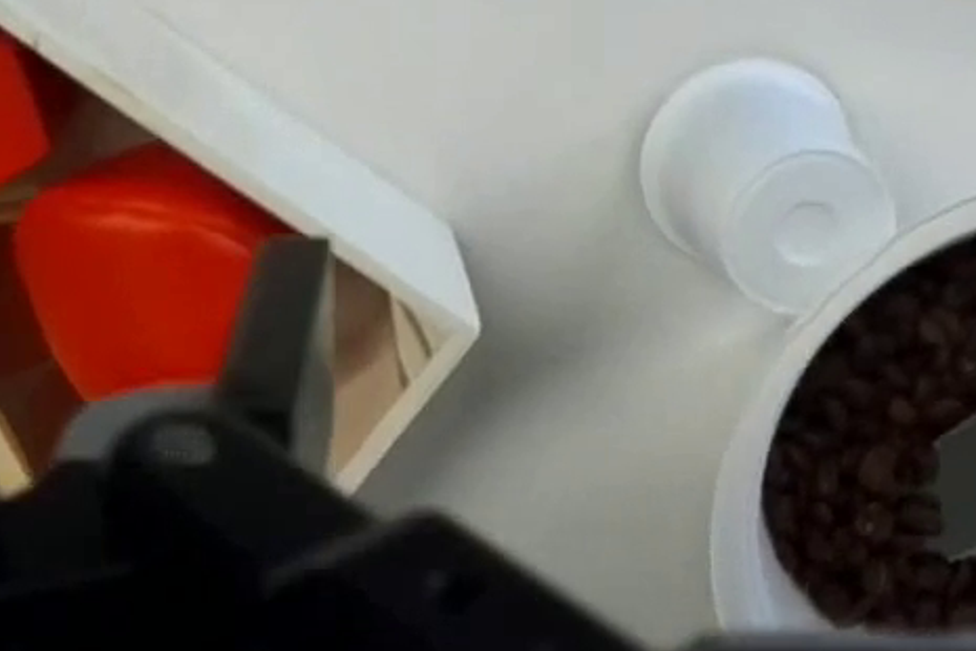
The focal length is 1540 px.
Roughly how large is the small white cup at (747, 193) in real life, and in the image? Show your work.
Actual size ≈ 4.8 cm
Edge pixels: (682, 248), (843, 114)
Size in the image = √((843 − 682)² + (248 − 114)²) = 209 px
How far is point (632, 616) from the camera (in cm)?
38.9
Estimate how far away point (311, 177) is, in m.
0.315
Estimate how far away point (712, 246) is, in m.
0.322
